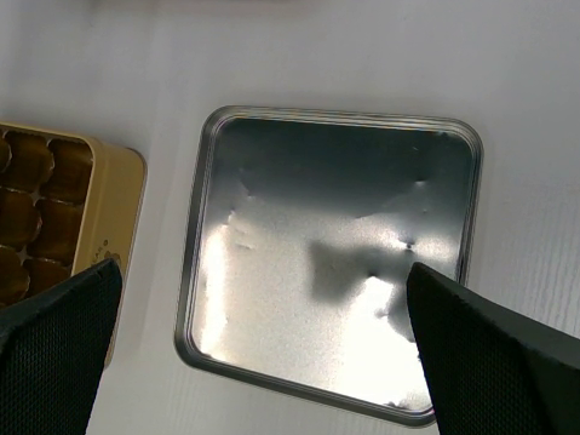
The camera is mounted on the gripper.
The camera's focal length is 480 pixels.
Query: Camera-to-point (167, 131) range?
Result: 35.6 centimetres.
Query: Depth reading at point (213, 244)?
Result: 33.9 centimetres.
Query: What's the distance between point (316, 270) and point (412, 183)?
Result: 8.3 centimetres.
Query: need distance point (167, 131) to point (0, 202)
Result: 13.4 centimetres.
